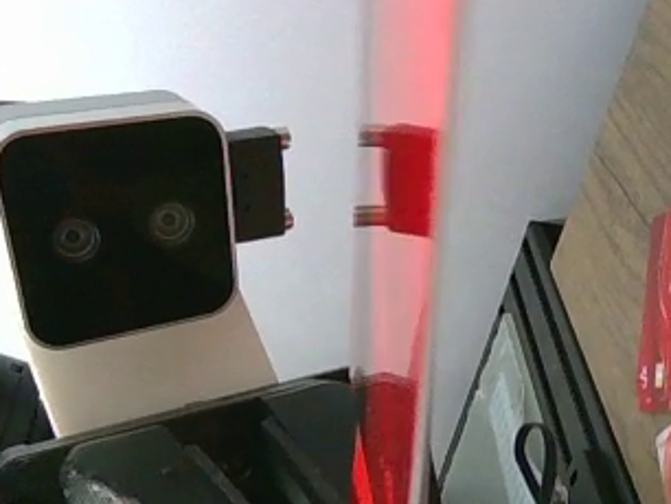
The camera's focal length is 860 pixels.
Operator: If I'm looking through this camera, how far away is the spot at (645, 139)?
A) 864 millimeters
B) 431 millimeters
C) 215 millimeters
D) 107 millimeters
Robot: B)
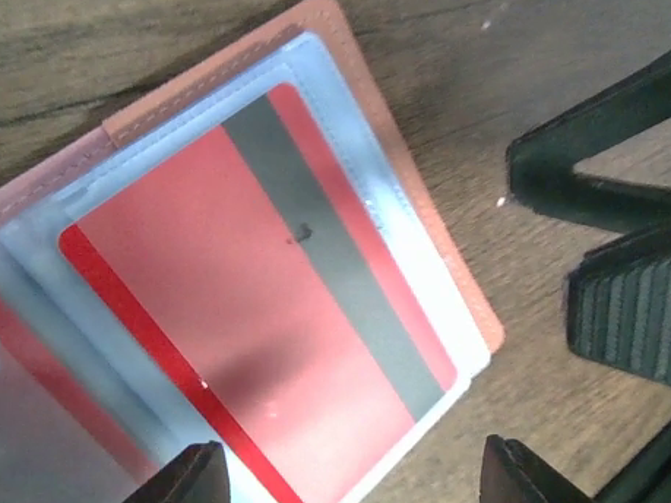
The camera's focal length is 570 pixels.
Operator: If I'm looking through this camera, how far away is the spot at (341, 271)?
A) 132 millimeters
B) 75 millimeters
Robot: A)
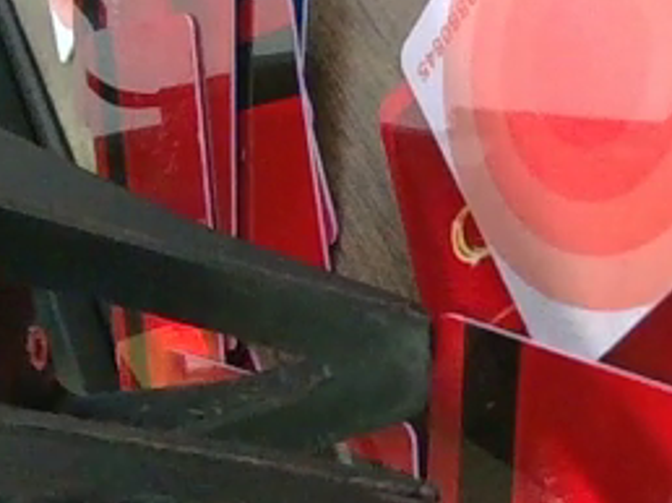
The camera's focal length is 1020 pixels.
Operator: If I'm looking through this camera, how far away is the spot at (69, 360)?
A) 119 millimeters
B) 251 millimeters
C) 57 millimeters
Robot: B)
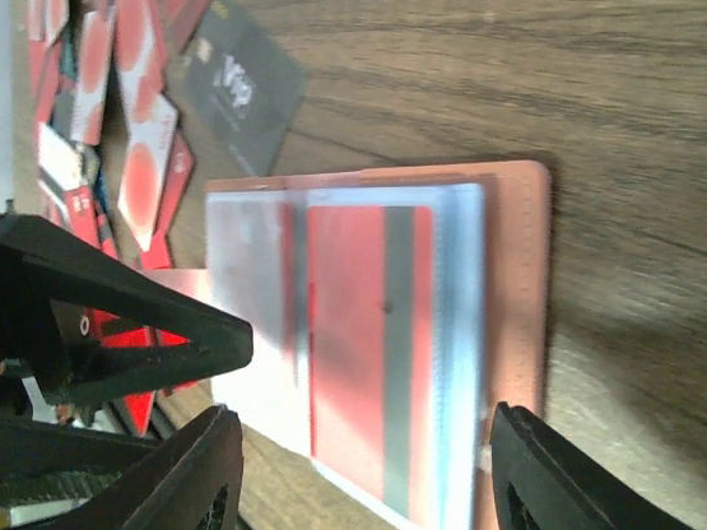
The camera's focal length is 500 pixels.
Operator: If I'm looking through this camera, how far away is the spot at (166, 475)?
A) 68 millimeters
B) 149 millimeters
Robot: A)
